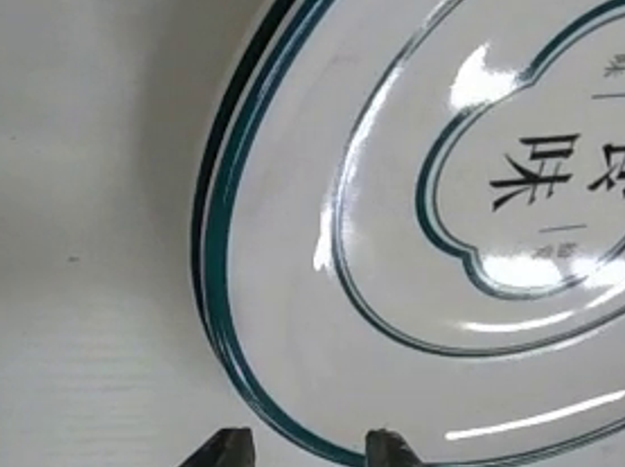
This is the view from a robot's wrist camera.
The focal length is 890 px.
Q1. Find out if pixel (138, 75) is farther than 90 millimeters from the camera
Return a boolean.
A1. true

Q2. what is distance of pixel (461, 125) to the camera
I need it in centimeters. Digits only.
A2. 17.9

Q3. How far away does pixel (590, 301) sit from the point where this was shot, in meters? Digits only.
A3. 0.233

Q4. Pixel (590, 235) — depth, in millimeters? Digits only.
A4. 215

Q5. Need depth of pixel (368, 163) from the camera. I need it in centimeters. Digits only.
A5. 17.6

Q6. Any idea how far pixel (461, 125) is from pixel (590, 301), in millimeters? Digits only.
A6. 80

